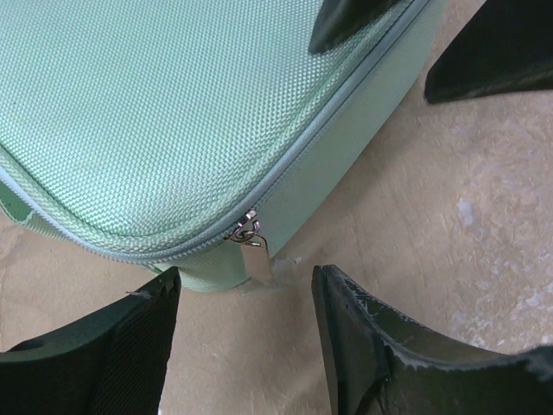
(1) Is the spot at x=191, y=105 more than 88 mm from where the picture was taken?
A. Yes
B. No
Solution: A.
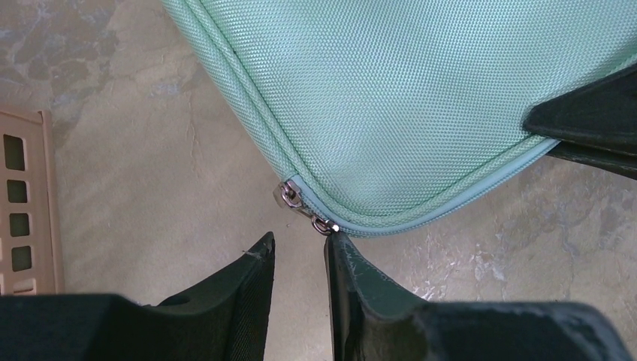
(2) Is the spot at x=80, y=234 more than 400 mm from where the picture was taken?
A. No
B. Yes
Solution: A.
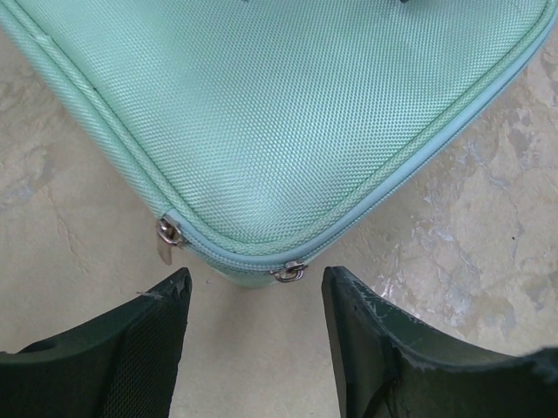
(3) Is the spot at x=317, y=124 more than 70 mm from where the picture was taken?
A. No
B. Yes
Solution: B.
